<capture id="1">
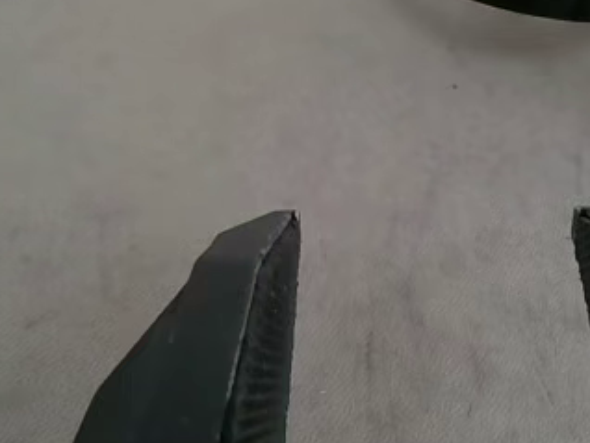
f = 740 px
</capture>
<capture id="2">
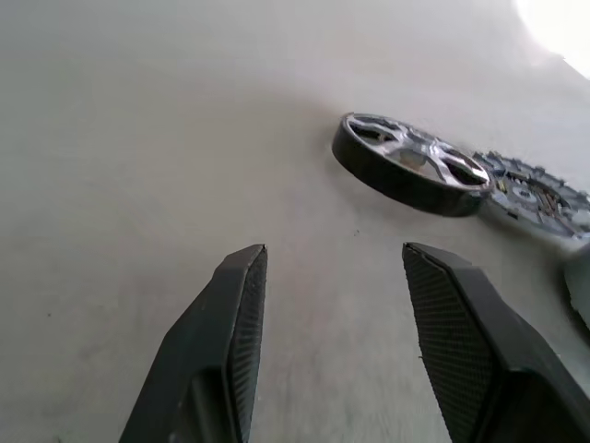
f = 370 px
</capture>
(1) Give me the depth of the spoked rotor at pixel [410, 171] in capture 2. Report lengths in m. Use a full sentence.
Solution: Looking through the camera, the spoked rotor at pixel [410, 171] in capture 2 is about 0.162 m away.
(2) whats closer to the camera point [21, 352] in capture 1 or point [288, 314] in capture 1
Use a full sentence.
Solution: Of the two, point [21, 352] in capture 1 and point [288, 314] in capture 1, the one nearest the camera is point [288, 314] in capture 1.
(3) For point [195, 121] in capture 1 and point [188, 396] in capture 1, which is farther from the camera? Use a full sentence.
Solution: Looking at point [195, 121] in capture 1 and point [188, 396] in capture 1, the one further back is point [195, 121] in capture 1.
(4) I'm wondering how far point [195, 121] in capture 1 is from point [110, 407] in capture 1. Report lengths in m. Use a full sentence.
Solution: The Euclidean distance from point [110, 407] in capture 1 to point [195, 121] in capture 1 measures 0.111 m.
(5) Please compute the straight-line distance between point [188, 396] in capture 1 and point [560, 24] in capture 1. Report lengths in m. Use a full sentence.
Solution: The distance from point [188, 396] in capture 1 to point [560, 24] in capture 1 is 0.189 m.
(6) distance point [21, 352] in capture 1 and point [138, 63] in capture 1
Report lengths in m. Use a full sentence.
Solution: In the real scene, point [21, 352] in capture 1 and point [138, 63] in capture 1 are separated by 0.078 m, point to point.
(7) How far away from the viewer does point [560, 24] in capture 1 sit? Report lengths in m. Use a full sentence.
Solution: Point [560, 24] in capture 1 has a depth from the camera of 0.214 m.
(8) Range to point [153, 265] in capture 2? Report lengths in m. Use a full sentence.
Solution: The range from the camera to point [153, 265] in capture 2 is 0.127 m.
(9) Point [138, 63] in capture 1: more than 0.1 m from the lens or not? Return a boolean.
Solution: true
